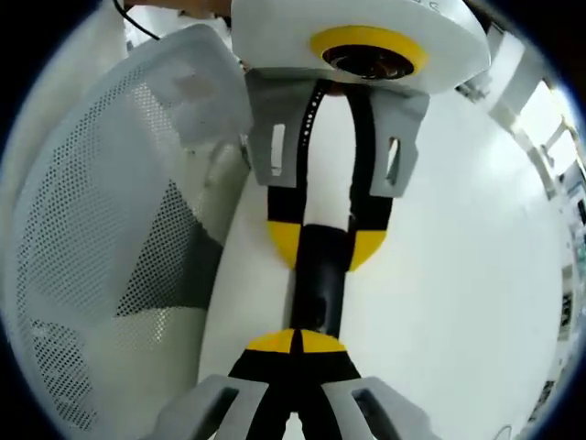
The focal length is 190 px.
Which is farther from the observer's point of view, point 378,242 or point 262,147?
point 378,242

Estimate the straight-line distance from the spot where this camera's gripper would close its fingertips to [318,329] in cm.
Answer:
1.9

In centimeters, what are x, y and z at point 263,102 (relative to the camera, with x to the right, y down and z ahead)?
(-1.5, -6.4, 7.9)

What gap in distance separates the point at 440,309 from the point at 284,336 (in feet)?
0.574

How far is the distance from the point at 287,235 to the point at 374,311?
107mm

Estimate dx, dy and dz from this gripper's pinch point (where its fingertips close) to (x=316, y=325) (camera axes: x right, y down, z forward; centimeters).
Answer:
(0.6, 1.4, 0.5)

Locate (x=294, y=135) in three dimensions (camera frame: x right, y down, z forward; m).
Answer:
(0.000, -0.050, 0.090)

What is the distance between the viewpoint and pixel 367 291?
0.161 m

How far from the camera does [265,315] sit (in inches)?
5.99

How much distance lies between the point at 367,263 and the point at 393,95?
14.0cm

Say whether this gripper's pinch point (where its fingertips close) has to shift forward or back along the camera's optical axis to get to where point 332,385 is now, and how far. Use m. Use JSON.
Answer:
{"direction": "back", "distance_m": 0.078}

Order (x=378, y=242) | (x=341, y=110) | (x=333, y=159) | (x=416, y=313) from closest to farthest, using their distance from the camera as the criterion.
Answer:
1. (x=378, y=242)
2. (x=416, y=313)
3. (x=333, y=159)
4. (x=341, y=110)

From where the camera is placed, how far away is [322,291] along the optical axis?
5.56 inches

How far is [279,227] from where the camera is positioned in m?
0.125

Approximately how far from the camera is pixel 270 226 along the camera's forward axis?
0.125m

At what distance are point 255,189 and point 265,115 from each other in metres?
0.107

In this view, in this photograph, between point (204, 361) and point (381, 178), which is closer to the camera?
point (381, 178)

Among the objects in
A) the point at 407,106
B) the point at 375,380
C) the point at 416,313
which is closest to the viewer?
the point at 375,380

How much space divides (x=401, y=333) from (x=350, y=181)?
0.536 ft

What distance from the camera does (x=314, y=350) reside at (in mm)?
79

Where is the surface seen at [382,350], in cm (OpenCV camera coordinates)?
(8.3, 11.0, 14.3)

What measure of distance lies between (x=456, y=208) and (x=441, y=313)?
13.8 centimetres

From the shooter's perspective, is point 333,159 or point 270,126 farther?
point 333,159

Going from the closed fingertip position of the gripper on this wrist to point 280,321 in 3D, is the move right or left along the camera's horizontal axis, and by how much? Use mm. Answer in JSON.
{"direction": "left", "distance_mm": 22}

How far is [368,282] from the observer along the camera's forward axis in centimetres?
16.3

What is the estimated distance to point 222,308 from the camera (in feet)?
0.501

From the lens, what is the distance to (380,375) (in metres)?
0.134
